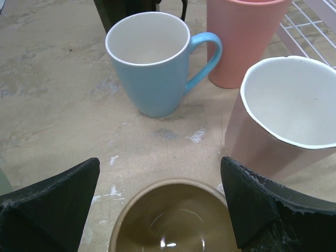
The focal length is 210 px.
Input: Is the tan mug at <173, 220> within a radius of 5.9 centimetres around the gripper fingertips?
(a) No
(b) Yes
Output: (a) No
